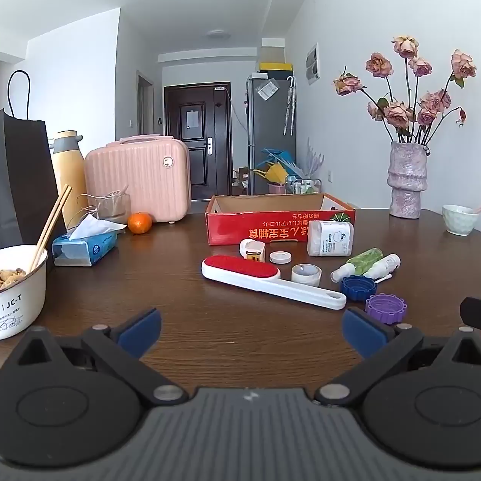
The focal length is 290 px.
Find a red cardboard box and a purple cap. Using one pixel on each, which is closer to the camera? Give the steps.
Red cardboard box: pixel (274, 217), depth ≈ 59.1 cm
Purple cap: pixel (386, 308), depth ≈ 32.7 cm
Comparison: 32.7 < 59.1
Answer: purple cap
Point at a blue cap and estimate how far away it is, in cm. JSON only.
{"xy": [356, 289], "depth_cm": 39.1}
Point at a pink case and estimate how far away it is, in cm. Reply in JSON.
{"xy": [149, 163], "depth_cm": 71.3}
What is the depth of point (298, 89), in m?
2.851
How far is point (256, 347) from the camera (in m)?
0.296
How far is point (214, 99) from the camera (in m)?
4.482
